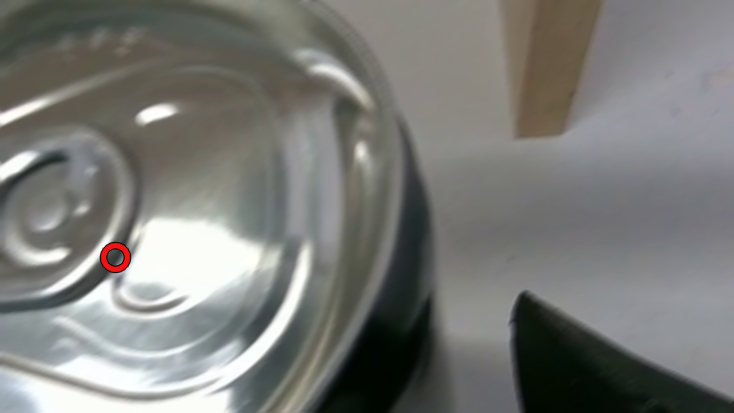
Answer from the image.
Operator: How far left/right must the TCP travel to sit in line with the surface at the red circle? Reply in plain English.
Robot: Roughly 1.3 centimeters left.
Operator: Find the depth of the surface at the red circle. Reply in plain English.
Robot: 5.3 centimeters or so.
